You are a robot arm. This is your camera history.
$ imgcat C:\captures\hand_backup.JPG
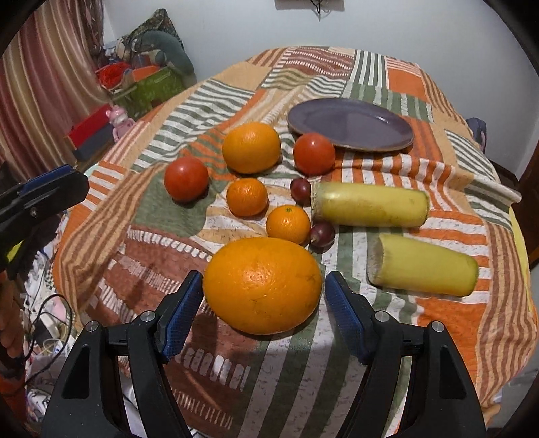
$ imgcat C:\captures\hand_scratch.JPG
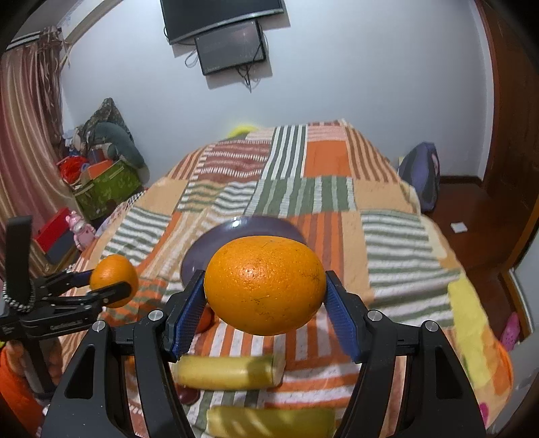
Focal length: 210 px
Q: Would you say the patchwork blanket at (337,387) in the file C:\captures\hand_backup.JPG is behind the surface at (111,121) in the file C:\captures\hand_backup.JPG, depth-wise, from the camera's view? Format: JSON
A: {"answer": false}
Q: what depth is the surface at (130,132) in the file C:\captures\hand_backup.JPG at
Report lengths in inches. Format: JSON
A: {"answer_in": 13.1}
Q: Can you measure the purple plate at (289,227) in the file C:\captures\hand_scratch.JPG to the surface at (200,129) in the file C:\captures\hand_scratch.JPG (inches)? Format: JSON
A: {"answer_in": 50.0}
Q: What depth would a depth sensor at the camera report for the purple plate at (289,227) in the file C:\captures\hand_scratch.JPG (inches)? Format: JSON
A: {"answer_in": 13.1}
